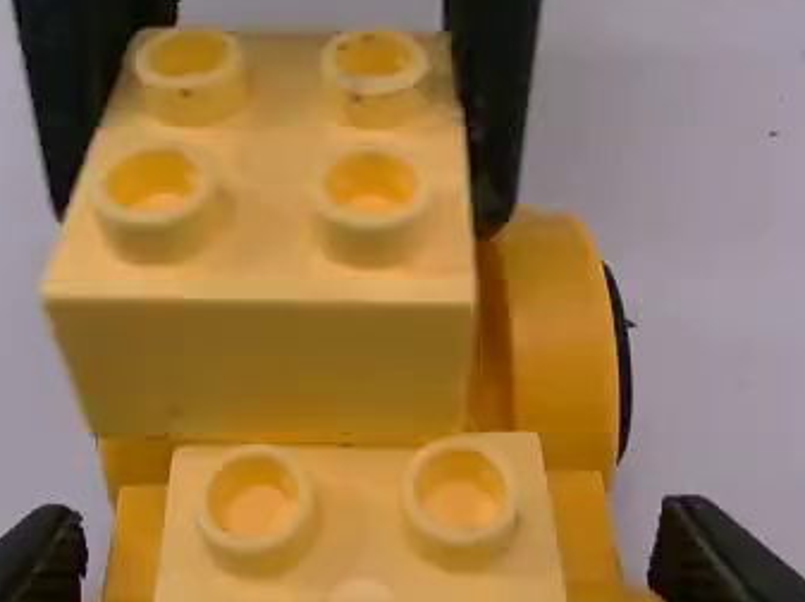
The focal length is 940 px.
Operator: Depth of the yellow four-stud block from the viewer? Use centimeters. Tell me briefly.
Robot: Around 7.4 centimeters.
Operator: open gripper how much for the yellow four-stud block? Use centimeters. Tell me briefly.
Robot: Somewhere near 3.2 centimeters.
